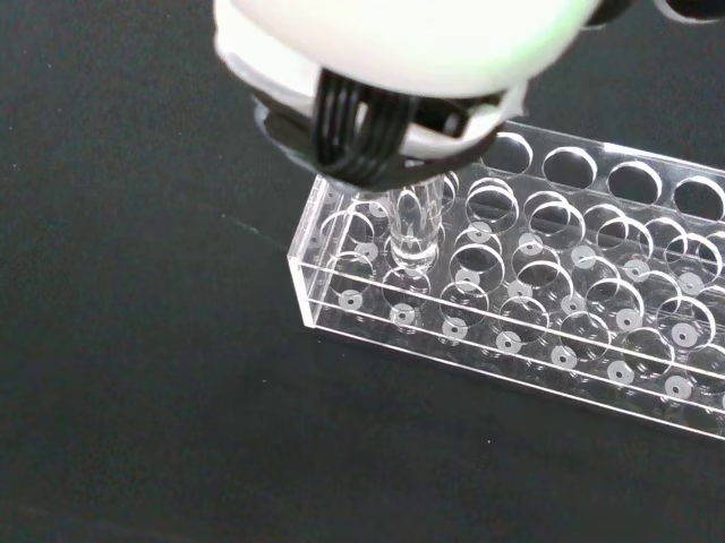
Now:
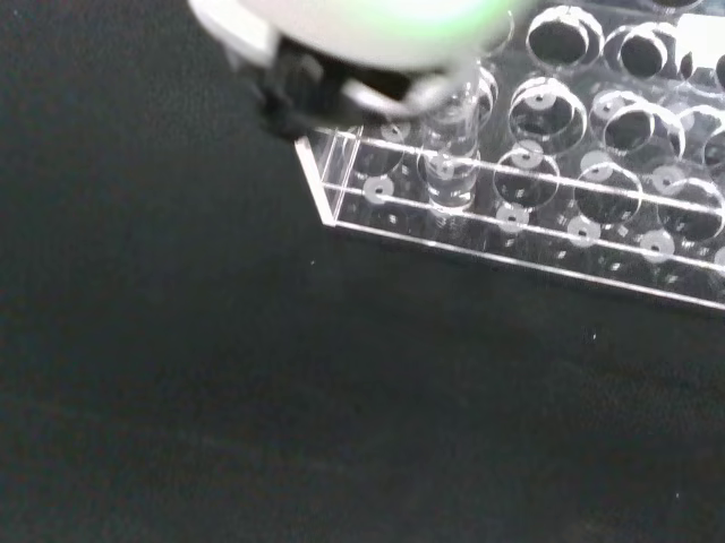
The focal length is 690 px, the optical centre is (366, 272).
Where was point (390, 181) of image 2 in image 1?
[360, 296]
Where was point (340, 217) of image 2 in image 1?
[318, 323]
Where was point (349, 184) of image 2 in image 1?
[326, 297]
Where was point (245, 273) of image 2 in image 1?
[240, 369]
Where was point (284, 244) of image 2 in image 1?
[272, 346]
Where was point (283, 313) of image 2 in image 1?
[271, 404]
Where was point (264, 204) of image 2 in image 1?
[256, 312]
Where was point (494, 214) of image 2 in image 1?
[441, 323]
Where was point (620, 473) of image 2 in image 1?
out of view
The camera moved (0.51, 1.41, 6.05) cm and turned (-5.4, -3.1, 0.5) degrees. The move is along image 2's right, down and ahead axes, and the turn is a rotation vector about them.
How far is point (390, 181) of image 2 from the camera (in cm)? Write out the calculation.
Match in image 1: (360, 296)
Lens distortion: small
With the camera's turn undone = (360, 296) rotated by (5.4, 3.1, -0.5) degrees = (397, 231)
Shift in y = 231 − 181 = 50 px
Pixels from centre = 231 − 272 = -41 px
Depth = (focal length × move down − pixels from centre × move ahead) ÷ shift = (690 × 1.41 − (-41) × 6.05) ÷ 50 = (972.9 − (-248.05)) ÷ 50 = 1220.95 ÷ 50 = 24.4 cm
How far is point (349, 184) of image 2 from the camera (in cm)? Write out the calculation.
Match in image 1: (326, 297)
Lens distortion: small
With the camera's turn undone = (326, 297) rotated by (5.4, 3.1, -0.5) degrees = (363, 232)
Shift in y = 232 − 184 = 48 px
Pixels from centre = 232 − 272 = -40 px
Depth = (focal length × move down − pixels from centre × move ahead) ÷ shift = (690 × 1.41 − (-40) × 6.05) ÷ 48 = (972.9 − (-242)) ÷ 48 = 1214.9 ÷ 48 = 25.3 cm
